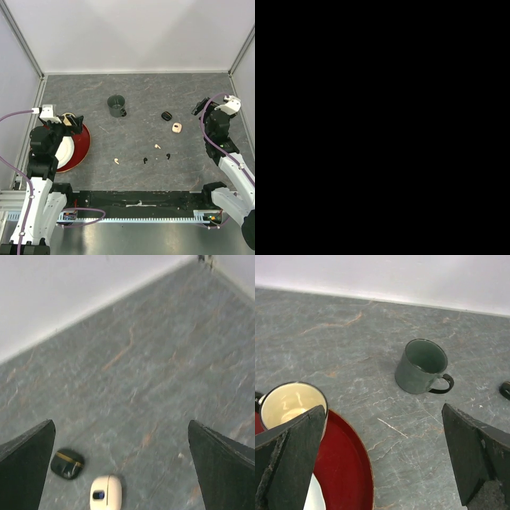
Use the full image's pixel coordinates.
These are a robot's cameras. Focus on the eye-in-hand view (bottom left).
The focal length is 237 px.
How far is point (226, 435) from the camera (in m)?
0.329
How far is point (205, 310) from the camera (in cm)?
44.9
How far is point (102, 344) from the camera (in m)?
0.493
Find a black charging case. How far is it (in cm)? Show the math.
Pixel: (67, 463)
Edges: (60, 477), (73, 451)
Apparent span = √((73 − 60)² + (477 − 451)²) = 29 px
Physical span ≈ 4.3 cm
Distance from the camera = focal length × physical span / apparent span = 237 × 4.3 / 29 = 35.1 cm
